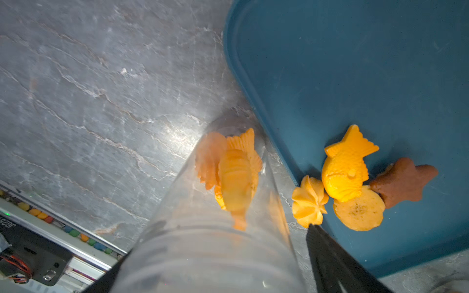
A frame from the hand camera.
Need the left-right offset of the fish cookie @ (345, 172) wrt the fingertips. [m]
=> 0.093 m right
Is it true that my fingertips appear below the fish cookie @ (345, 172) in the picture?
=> yes
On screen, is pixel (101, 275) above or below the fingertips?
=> below
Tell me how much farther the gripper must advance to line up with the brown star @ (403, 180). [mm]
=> 51 mm
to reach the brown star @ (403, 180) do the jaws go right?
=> yes
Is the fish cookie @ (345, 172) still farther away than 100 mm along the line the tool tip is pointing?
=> no
